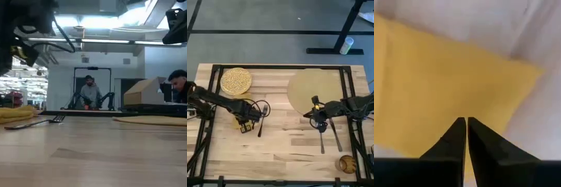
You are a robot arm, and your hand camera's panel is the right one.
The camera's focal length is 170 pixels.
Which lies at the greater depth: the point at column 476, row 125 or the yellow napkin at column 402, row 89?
The yellow napkin at column 402, row 89
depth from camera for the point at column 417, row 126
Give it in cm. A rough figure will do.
Approximately 15 centimeters
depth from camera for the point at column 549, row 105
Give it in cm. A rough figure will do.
Approximately 15 centimeters
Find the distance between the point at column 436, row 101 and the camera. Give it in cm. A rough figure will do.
Approximately 14 centimeters
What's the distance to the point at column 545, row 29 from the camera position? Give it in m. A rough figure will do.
Approximately 0.12 meters
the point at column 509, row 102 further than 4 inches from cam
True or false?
True
